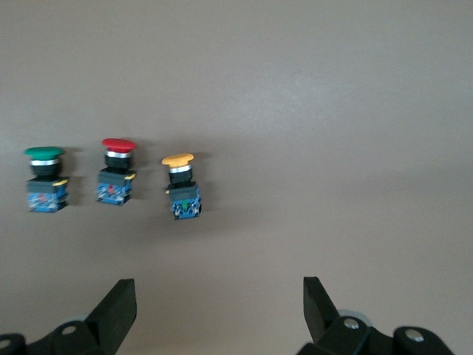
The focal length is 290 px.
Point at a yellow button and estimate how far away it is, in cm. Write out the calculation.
Position in the image: (181, 187)
Opposite edges: (176, 154), (187, 217)
Size in the image = √((187 − 176)² + (217 − 154)²) = 64 px
Real size ≈ 7.9 cm
Depth = focal length × real size / size in the image = 290 × 7.9 / 64 = 35.8 cm
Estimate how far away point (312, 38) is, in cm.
34.7
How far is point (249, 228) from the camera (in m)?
0.391
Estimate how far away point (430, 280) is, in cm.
40.9
